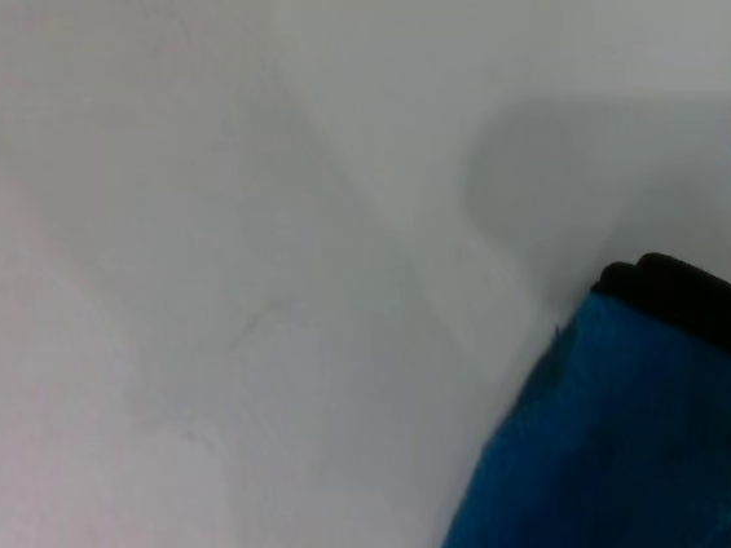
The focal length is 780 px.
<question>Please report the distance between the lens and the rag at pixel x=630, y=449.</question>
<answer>0.189 meters</answer>
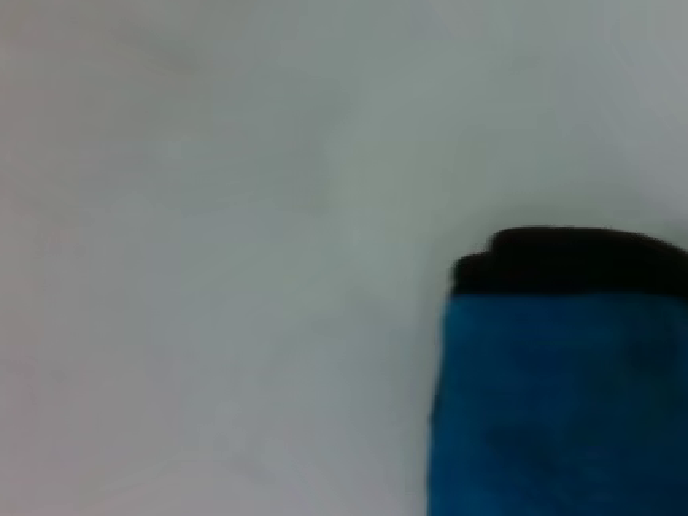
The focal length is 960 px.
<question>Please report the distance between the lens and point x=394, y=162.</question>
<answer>0.234 meters</answer>
